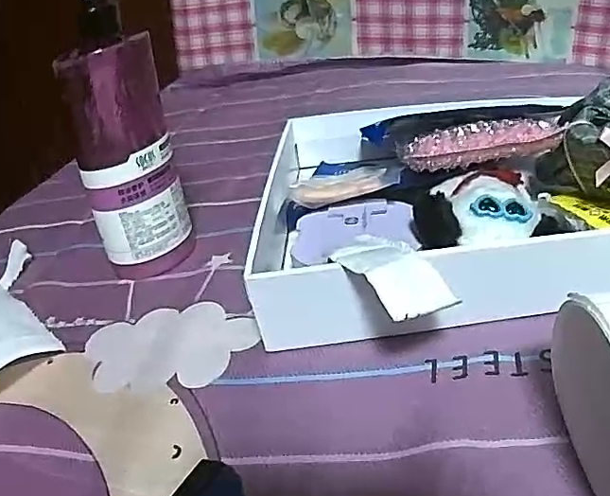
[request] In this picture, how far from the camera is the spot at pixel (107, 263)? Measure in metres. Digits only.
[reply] 0.355
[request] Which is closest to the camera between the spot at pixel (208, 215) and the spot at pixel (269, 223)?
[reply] spot at pixel (269, 223)
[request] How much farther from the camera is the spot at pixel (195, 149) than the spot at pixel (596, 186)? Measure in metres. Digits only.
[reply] 0.246
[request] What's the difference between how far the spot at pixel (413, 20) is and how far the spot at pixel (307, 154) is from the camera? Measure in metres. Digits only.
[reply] 0.216
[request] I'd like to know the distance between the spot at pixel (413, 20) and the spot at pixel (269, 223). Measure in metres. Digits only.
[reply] 0.431
